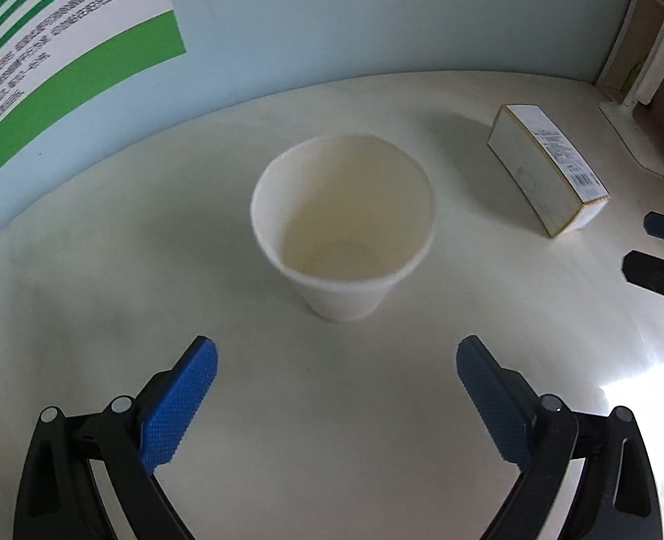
[request] Find a cream table. Give the pixel, then the depth in centimeters.
[reply] (x=326, y=469), 12.9 cm
[request] Find the depth of the spot at (x=408, y=445).
[reply] 13.2 cm.
[request] Depth reading at the spot at (x=362, y=516)?
[reply] 11.6 cm.
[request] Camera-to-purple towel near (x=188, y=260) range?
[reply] Not found.
